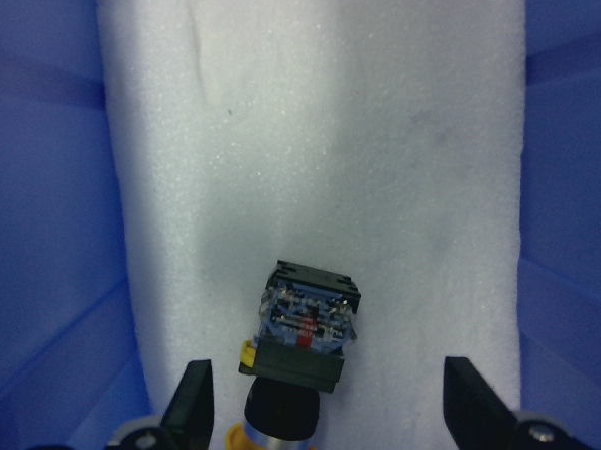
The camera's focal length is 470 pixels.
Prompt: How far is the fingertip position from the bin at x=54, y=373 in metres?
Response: 0.086

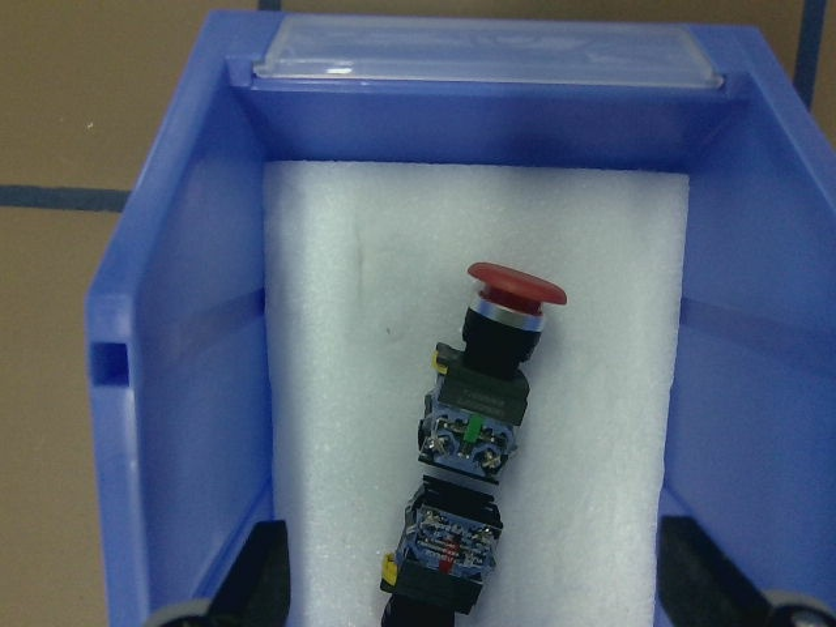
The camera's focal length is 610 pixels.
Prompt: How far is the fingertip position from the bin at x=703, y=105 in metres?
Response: 0.159

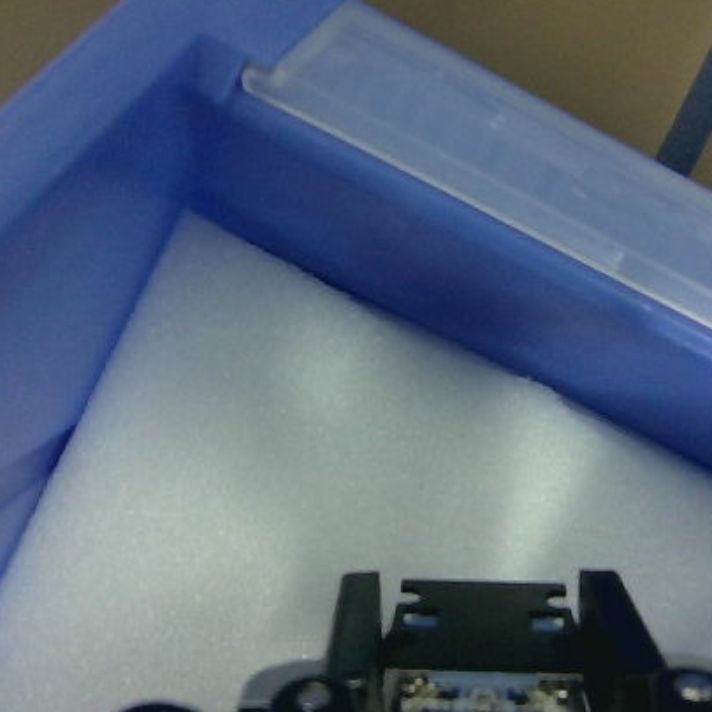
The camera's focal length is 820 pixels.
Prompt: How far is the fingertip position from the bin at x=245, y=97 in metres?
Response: 0.106

